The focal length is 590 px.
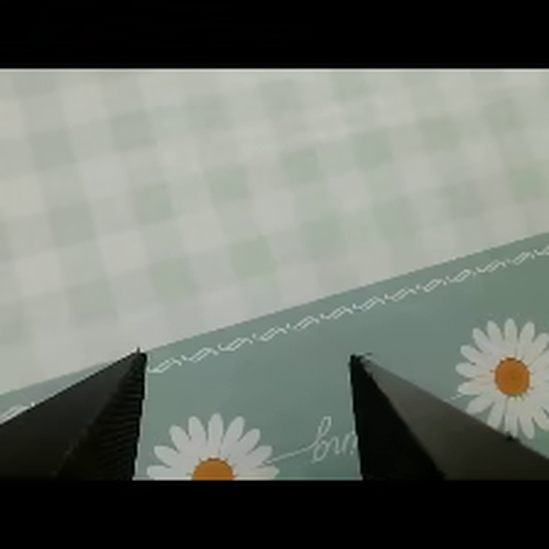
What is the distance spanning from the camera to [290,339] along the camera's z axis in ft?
1.834

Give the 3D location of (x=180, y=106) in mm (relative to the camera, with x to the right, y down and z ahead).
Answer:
(-75, -176, 583)

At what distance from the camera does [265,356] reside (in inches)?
21.76

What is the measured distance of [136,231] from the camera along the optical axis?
55.5 centimetres

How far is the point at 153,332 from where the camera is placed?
1.775ft

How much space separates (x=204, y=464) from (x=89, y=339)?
0.153 metres

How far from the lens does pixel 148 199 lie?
1.845ft

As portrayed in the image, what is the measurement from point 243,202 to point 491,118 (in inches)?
11.32

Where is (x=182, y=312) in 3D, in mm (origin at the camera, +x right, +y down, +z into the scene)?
(-68, 26, 548)

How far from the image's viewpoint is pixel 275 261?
570 millimetres

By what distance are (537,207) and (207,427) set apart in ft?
1.352

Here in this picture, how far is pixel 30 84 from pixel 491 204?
477 mm

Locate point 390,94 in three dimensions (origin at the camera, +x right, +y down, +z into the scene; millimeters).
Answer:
(142, -200, 619)

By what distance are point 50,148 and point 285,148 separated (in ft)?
0.746

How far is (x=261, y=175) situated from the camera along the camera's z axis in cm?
58.3

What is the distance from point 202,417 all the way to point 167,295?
117mm

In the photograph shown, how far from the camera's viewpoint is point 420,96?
0.624 m

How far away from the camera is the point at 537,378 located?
0.590 meters
